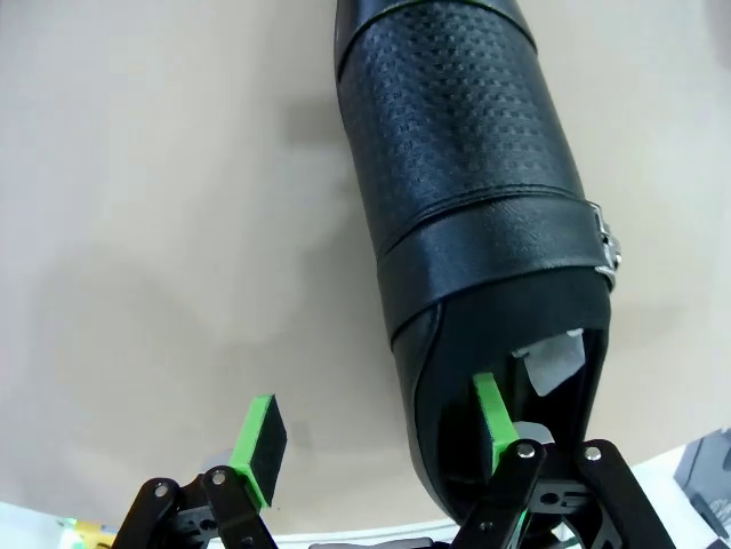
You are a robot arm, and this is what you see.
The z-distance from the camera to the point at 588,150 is 7.2 in.
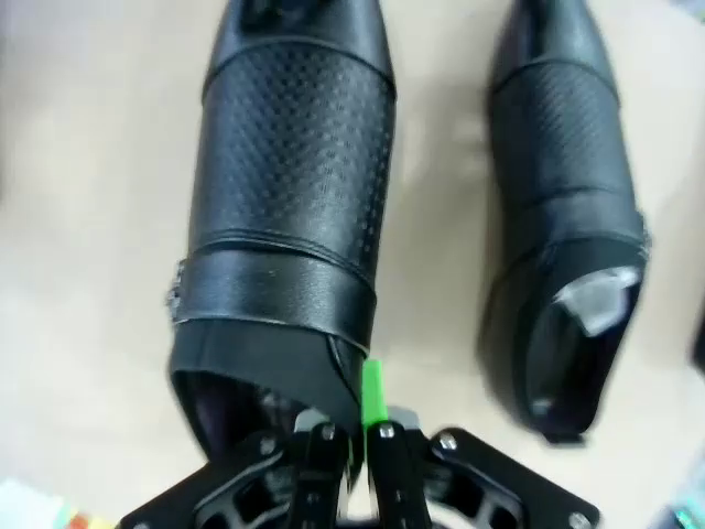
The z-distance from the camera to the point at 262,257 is 4.5 in.
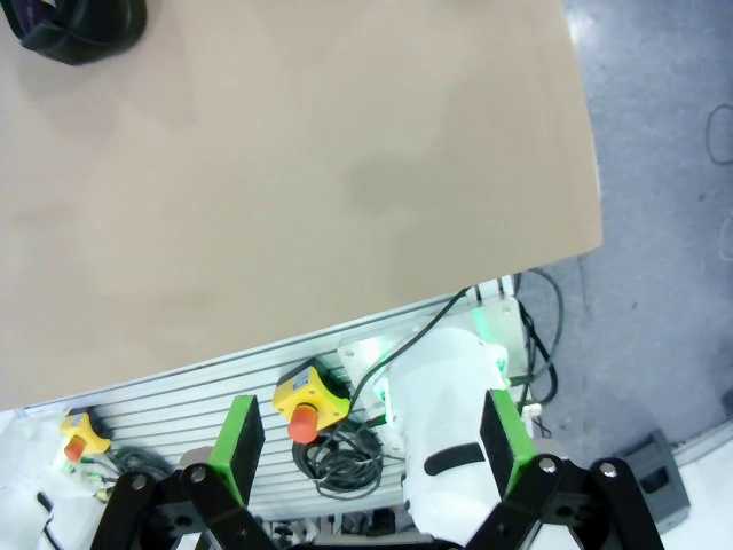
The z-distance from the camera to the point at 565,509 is 3.5 in.
